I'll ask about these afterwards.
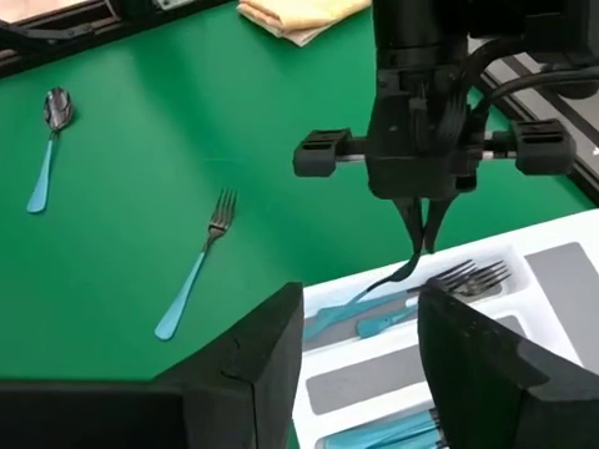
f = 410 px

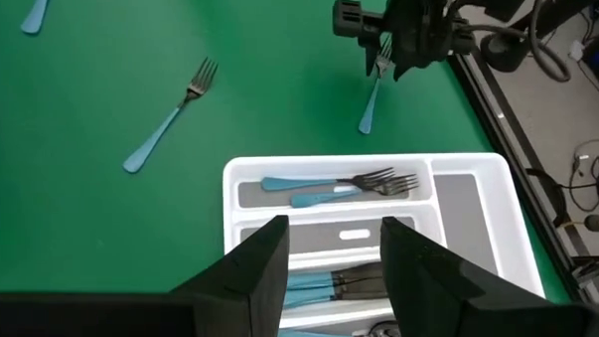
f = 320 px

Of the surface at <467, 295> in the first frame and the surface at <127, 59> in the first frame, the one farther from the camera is the surface at <127, 59> in the first frame.
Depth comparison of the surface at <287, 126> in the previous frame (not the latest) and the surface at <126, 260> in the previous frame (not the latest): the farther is the surface at <287, 126> in the previous frame (not the latest).
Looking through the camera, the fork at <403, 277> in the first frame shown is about 15.6 inches away.
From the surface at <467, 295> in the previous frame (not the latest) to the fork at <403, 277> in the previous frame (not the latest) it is 3.2 inches.
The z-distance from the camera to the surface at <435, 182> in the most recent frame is 18.2 inches.
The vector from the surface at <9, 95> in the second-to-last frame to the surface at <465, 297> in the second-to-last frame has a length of 24.4 inches.
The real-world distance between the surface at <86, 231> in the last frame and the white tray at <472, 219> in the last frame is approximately 19.3 inches.
